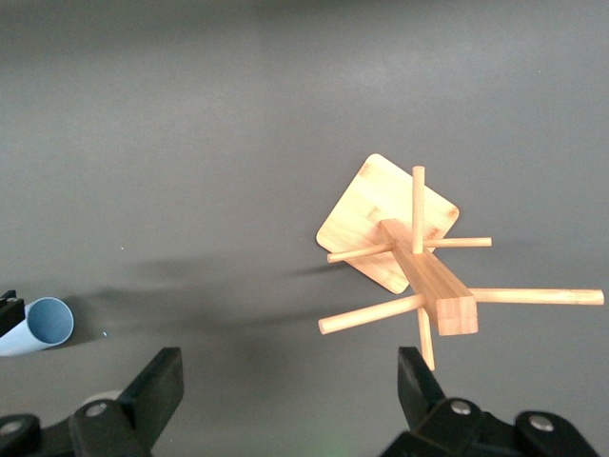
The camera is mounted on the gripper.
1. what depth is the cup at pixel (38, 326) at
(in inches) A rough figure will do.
23 inches.
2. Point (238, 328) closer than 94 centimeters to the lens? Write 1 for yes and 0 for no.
1
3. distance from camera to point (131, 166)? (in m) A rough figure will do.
0.58 meters.
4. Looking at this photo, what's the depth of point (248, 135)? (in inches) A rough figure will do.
22 inches.
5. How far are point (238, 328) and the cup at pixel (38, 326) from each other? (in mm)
317 millimeters.
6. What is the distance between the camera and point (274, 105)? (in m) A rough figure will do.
0.55 meters.
